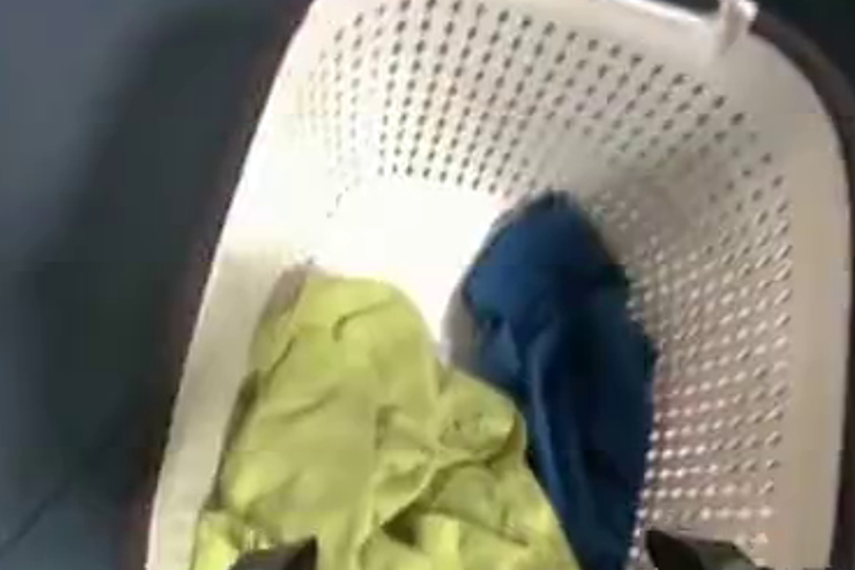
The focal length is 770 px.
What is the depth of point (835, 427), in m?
0.37
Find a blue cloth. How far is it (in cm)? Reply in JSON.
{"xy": [571, 376], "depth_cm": 55.5}
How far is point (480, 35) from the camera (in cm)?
45.2
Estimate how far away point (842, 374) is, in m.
0.37
